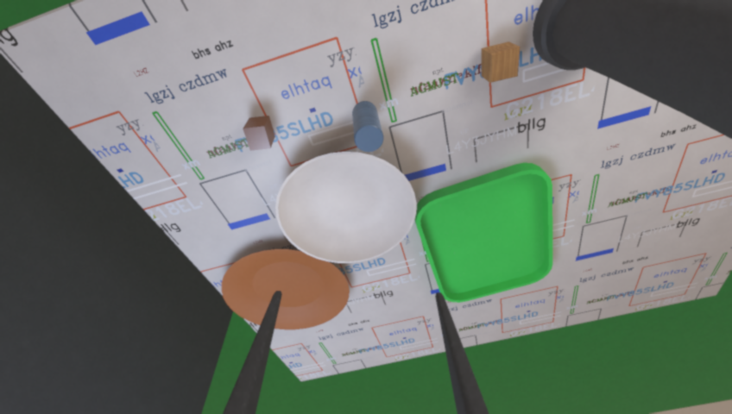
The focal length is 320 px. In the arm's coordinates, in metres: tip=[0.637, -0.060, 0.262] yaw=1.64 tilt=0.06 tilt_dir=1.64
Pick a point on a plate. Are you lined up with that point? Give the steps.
Plate: pixel (298, 283)
Spot straight below the gripper: (347, 97)
Gap right in the picture ≈ -0.085 m
Gap up in the picture ≈ -0.300 m
Picture right, in the arm's axes = (cos(yaw), sin(yaw)) = (cos(1.64), sin(1.64)) = (-0.069, 0.998)
Picture up, in the arm's axes = (-sin(yaw), cos(yaw)) = (-0.998, -0.069)
Move = gap right × picture right + gap up × picture up = -0.085 × (-0.069, 0.998) + (-0.300) × (-0.998, -0.069) = (0.305, -0.064) m
New position = tip + move = (0.637, -0.060) + (0.305, -0.064) = (0.942, -0.124) m
Distance to move = √(0.305² + (-0.064)²) = 0.312 m
Lined up (within 0.02 m)? 0.312 ≥ 0.02, so no
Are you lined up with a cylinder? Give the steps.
Cylinder: pixel (367, 127)
Spot straight below the gripper: (347, 97)
Gap right in the picture ≈ 0.017 m
Gap up in the picture ≈ -0.005 m
Picture right, in the arm's axes = (cos(yaw), sin(yaw)) = (cos(1.64), sin(1.64)) = (-0.069, 0.998)
Picture up, in the arm's axes = (-sin(yaw), cos(yaw)) = (-0.998, -0.069)
Move = gap right × picture right + gap up × picture up = 0.017 × (-0.069, 0.998) + (-0.005) × (-0.998, -0.069) = (0.004, 0.017) m
New position = tip + move = (0.637, -0.060) + (0.004, 0.017) = (0.641, -0.043) m
Distance to move = √(0.004² + 0.017²) = 0.017 m
Lined up (within 0.02 m)? 0.017 < 0.02, so yes
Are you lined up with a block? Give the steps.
Block: pixel (259, 133)
Spot straight below the gripper: (347, 97)
Gap right in the picture ≈ -0.094 m
Gap up in the picture ≈ -0.028 m
Picture right, in the arm's axes = (cos(yaw), sin(yaw)) = (cos(1.64), sin(1.64)) = (-0.069, 0.998)
Picture up, in the arm's axes = (-sin(yaw), cos(yaw)) = (-0.998, -0.069)
Move = gap right × picture right + gap up × picture up = -0.094 × (-0.069, 0.998) + (-0.028) × (-0.998, -0.069) = (0.034, -0.092) m
New position = tip + move = (0.637, -0.060) + (0.034, -0.092) = (0.671, -0.152) m
Distance to move = √(0.034² + (-0.092)²) = 0.098 m
Lined up (within 0.02 m)? 0.098 ≥ 0.02, so no
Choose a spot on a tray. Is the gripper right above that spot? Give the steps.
Tray: pixel (489, 232)
Spot straight below the gripper: (347, 97)
Gap right in the picture ≈ 0.209 m
Gap up in the picture ≈ -0.201 m
Picture right, in the arm's axes = (cos(yaw), sin(yaw)) = (cos(1.64), sin(1.64)) = (-0.069, 0.998)
Picture up, in the arm's axes = (-sin(yaw), cos(yaw)) = (-0.998, -0.069)
Move = gap right × picture right + gap up × picture up = 0.209 × (-0.069, 0.998) + (-0.201) × (-0.998, -0.069) = (0.186, 0.222) m
New position = tip + move = (0.637, -0.060) + (0.186, 0.222) = (0.823, 0.162) m
Distance to move = √(0.186² + 0.222²) = 0.290 m
Lined up (within 0.02 m)? 0.290 ≥ 0.02, so no
